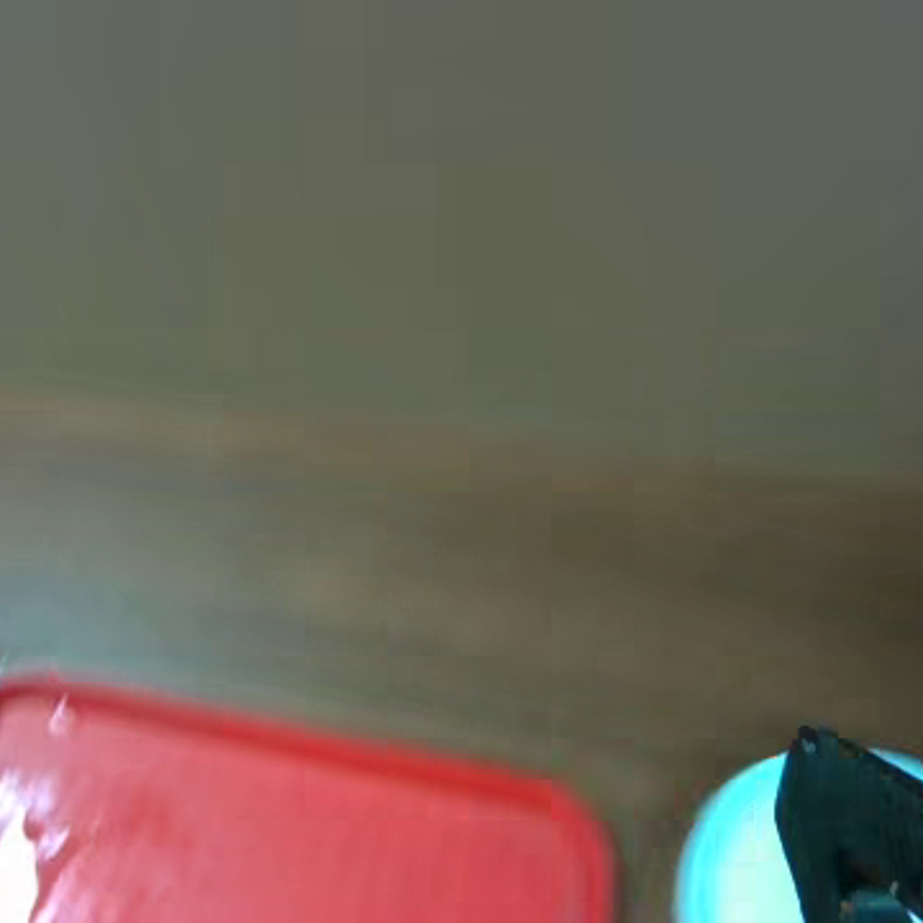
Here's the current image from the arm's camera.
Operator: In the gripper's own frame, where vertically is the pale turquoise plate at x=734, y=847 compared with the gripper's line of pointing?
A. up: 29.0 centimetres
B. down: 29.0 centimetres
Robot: B
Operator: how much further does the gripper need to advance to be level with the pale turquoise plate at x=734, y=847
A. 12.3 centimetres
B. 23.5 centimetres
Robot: B
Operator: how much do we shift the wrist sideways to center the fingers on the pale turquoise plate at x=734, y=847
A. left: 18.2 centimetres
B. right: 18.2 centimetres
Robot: B
